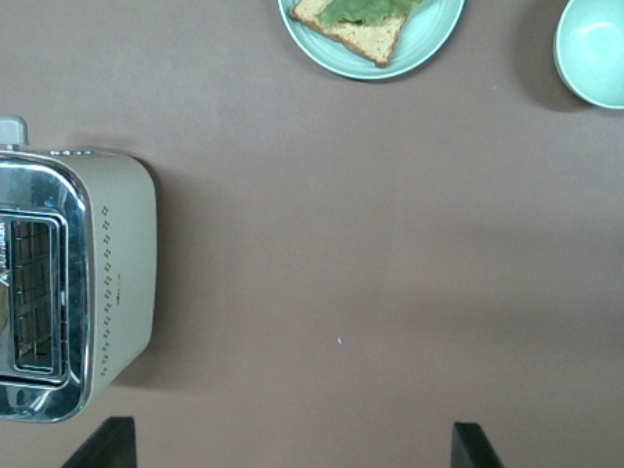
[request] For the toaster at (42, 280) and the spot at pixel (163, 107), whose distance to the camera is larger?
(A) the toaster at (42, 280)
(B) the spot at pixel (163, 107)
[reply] B
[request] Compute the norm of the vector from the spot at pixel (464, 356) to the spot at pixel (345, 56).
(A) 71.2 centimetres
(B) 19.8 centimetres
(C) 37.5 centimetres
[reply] C
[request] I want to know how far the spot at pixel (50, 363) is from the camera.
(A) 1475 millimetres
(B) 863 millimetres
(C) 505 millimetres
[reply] C
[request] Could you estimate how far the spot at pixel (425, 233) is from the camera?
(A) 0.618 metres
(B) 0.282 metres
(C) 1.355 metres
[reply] A
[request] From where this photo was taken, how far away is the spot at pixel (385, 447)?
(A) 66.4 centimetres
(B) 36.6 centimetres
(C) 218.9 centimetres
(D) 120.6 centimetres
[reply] A
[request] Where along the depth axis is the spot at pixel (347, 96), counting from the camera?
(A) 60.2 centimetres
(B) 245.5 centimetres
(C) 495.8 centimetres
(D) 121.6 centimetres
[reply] A
